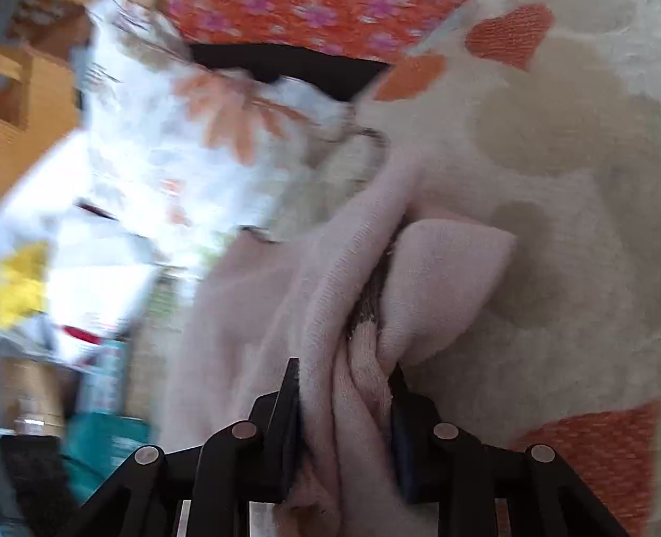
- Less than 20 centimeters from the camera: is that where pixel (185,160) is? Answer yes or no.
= no
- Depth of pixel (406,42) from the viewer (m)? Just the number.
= 0.328
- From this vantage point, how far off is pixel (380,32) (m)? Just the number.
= 0.318
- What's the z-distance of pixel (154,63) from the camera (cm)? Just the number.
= 29.5
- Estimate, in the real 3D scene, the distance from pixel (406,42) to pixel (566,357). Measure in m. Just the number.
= 0.385
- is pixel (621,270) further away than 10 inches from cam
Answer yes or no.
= no
